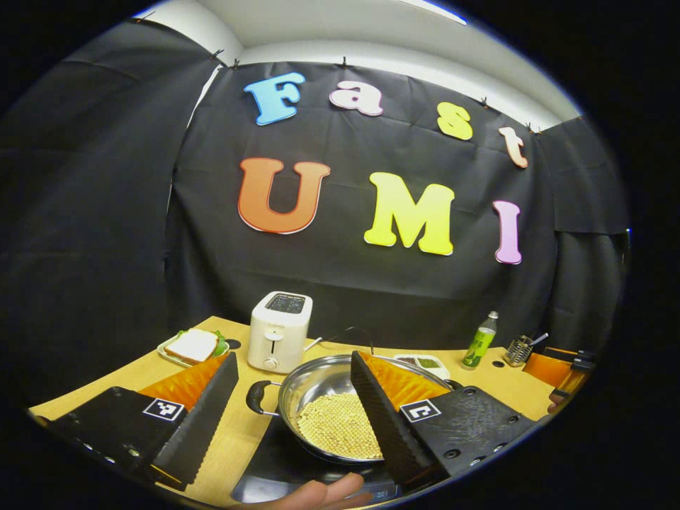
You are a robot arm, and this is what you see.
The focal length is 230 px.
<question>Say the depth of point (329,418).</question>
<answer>About 9.9 inches.</answer>
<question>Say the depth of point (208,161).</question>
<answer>About 26.3 inches.</answer>
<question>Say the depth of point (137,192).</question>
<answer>About 19.2 inches.</answer>
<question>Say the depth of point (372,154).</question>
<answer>About 30.0 inches.</answer>
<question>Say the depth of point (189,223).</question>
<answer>About 25.8 inches.</answer>
